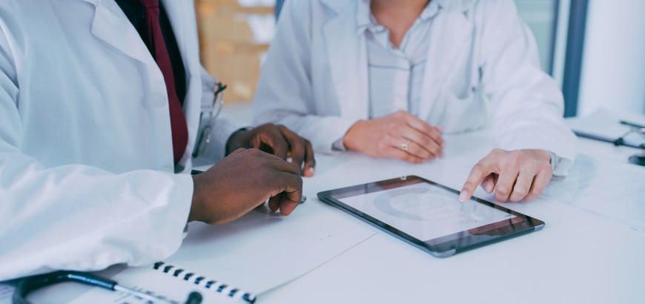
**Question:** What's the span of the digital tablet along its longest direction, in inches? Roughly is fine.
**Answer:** About 10in.

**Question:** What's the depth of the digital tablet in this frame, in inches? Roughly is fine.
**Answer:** About 39in.

